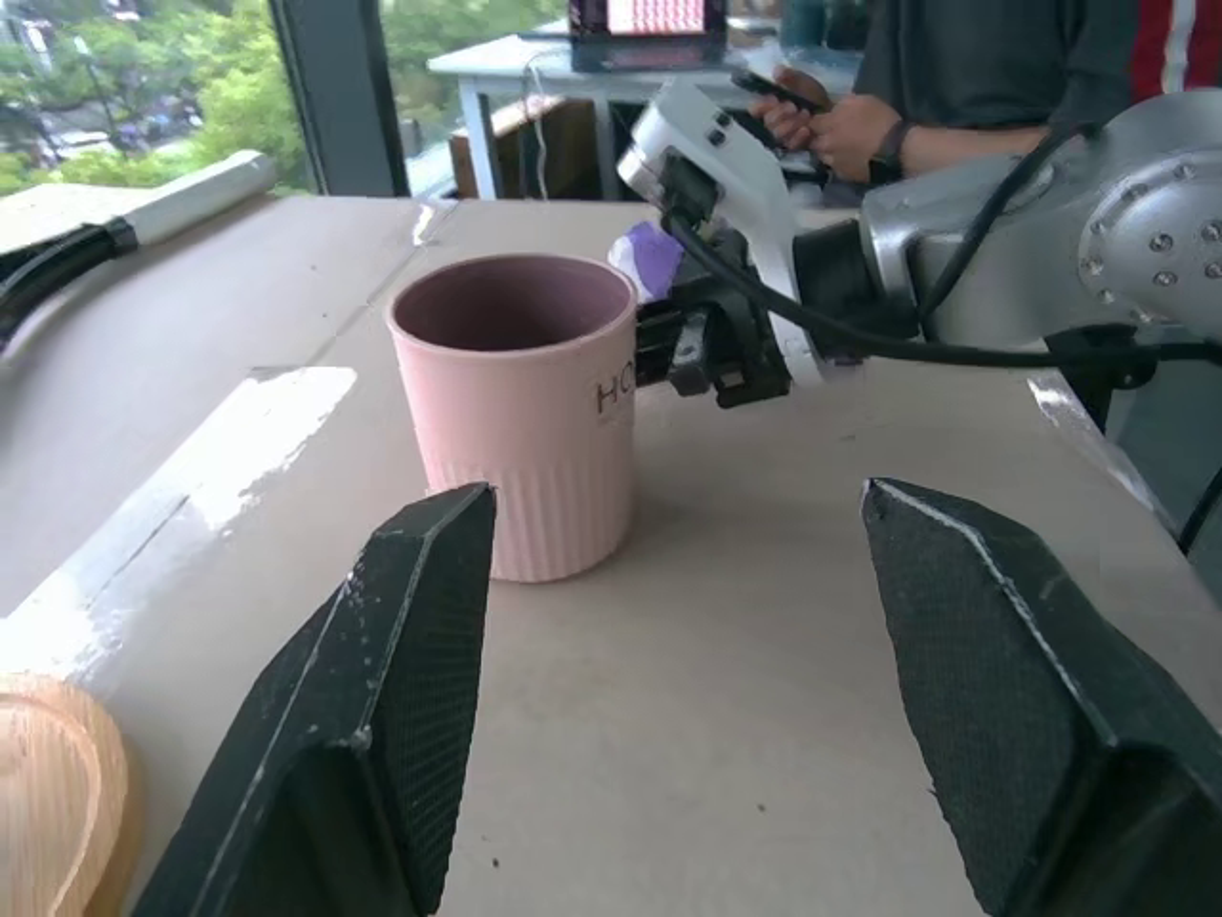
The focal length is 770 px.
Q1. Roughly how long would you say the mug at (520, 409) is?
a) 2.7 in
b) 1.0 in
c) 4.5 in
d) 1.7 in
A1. c

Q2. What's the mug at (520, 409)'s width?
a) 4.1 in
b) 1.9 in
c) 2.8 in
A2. c

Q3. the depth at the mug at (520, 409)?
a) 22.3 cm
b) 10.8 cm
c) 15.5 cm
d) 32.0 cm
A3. a

